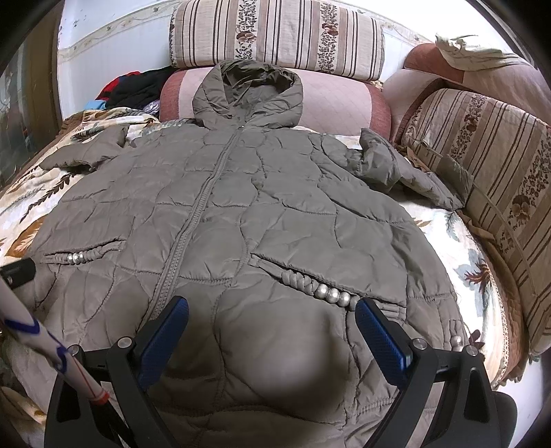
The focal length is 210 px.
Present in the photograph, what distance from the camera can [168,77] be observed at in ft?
1.83

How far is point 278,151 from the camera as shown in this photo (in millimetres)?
361

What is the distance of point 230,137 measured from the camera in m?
0.39

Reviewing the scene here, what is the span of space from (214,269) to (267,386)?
0.10m

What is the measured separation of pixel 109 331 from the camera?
10.1cm

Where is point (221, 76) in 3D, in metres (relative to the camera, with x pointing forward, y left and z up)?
(0.412, 0.128, 0.408)

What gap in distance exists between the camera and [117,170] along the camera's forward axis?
10.41 inches

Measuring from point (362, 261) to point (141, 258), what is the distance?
19.3 centimetres

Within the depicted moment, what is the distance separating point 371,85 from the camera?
57.5 cm

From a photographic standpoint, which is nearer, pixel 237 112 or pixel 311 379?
pixel 311 379

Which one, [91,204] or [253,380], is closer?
[253,380]

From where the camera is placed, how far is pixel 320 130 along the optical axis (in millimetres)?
596

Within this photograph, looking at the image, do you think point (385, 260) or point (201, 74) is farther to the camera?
point (201, 74)

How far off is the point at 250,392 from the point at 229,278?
0.278 ft

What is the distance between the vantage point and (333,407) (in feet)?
0.31

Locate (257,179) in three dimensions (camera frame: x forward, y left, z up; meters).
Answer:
(0.277, 0.020, 0.078)

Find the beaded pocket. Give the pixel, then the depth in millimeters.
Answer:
(324, 291), 153 millimeters

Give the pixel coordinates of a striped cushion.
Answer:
[276, 38]

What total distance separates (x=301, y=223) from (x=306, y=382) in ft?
0.49

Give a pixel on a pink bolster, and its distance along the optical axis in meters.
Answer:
(344,103), 0.546 meters
